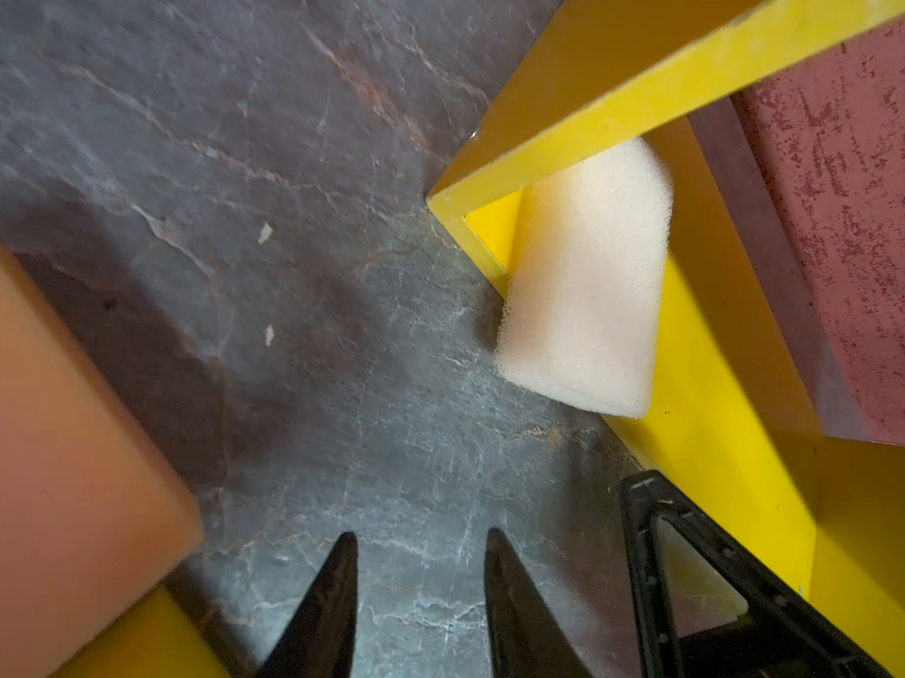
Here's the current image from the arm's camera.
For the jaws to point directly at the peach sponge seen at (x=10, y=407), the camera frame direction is up.
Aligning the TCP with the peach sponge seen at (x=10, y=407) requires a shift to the left.
